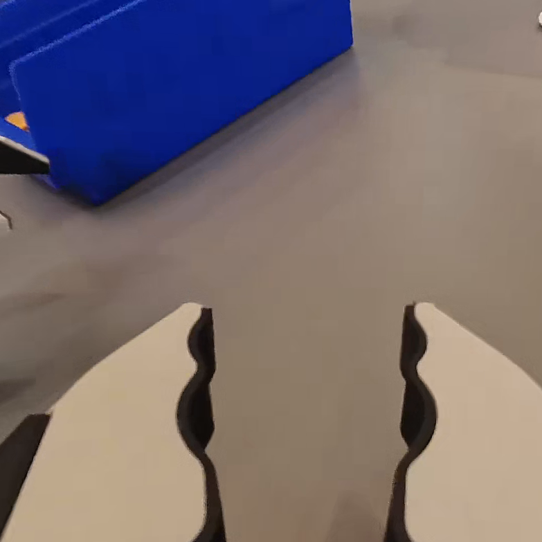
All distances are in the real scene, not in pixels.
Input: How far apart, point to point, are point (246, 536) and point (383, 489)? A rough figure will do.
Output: ~5 centimeters
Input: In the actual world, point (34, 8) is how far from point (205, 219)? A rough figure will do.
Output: ~29 centimeters
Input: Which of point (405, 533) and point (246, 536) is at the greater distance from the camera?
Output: Point (246, 536)
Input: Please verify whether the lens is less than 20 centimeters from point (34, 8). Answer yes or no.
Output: No
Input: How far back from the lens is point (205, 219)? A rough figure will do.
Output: ~36 centimeters
